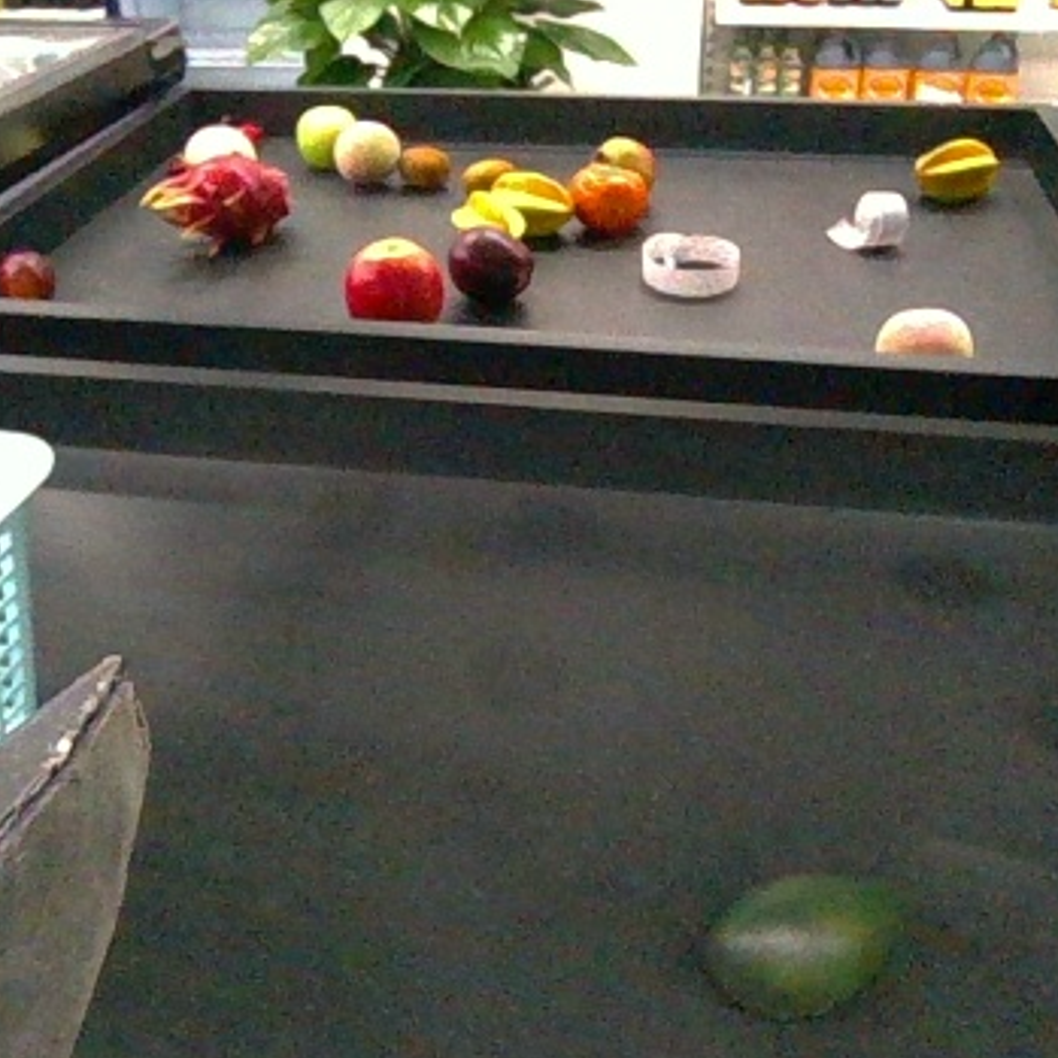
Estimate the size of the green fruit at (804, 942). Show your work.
Real span ≈ 9.5 cm
Opposite edges: (716, 987), (897, 896)
Span in the image = √((897 - 716)² + (987 - 896)²) = 203 px
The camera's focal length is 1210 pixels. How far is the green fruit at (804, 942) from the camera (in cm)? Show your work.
Distance from the camera = focal length × real span / span in the image = 1210 × 9.5 / 203 = 56.6 cm
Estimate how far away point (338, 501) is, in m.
0.902
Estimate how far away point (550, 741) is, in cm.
68.9
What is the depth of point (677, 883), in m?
0.603
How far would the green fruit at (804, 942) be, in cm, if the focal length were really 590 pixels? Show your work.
Distance from the camera = focal length × real span / span in the image = 590 × 9.5 / 203 = 27.6 cm
